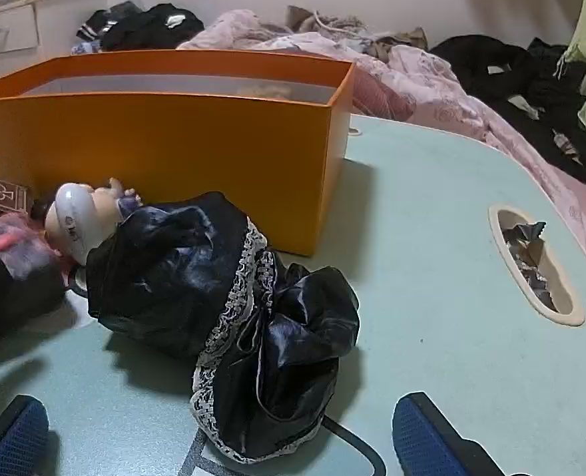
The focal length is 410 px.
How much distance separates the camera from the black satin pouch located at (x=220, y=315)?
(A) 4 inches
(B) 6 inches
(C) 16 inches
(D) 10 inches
A

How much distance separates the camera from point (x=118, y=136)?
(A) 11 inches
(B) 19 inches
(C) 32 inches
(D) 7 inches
D

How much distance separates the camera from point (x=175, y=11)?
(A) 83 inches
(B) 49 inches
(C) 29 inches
B

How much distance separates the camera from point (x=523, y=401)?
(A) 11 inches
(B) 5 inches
B

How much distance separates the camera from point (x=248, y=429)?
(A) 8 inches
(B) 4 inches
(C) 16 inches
B

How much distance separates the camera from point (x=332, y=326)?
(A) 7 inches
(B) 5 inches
B

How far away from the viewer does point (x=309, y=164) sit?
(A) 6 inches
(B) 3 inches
A

